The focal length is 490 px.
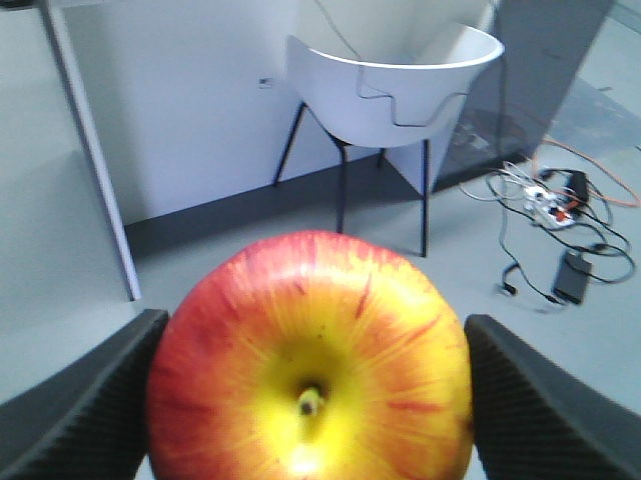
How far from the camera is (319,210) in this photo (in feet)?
6.138

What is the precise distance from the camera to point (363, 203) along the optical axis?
1944 millimetres

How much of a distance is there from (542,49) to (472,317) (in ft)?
6.110

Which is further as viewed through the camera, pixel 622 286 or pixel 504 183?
pixel 504 183

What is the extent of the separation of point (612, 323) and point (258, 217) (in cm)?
126.2

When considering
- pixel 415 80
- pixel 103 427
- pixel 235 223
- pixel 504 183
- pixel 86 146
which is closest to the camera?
pixel 103 427

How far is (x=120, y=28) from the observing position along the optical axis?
1241 millimetres

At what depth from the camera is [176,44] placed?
52.75 inches

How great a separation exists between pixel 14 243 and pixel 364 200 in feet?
4.012

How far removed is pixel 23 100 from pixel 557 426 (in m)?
2.466

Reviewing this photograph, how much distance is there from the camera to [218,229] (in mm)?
1753

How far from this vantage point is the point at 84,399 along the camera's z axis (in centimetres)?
8.3

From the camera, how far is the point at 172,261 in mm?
1639

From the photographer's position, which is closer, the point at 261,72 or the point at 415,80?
the point at 415,80

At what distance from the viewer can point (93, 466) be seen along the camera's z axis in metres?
0.087

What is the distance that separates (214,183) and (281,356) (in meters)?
1.729

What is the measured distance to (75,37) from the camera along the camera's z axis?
1.216 metres

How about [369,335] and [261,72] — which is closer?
[369,335]

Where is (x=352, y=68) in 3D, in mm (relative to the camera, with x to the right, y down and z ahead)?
(80, -369, 1168)

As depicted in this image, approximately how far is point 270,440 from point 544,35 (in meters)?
1.862

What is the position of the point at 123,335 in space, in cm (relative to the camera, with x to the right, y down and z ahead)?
(-4.3, 2.5, 11.0)

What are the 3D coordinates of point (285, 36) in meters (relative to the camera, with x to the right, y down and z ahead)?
(-0.096, -0.564, 1.486)

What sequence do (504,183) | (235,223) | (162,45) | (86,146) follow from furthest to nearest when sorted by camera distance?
(504,183) > (235,223) > (162,45) > (86,146)
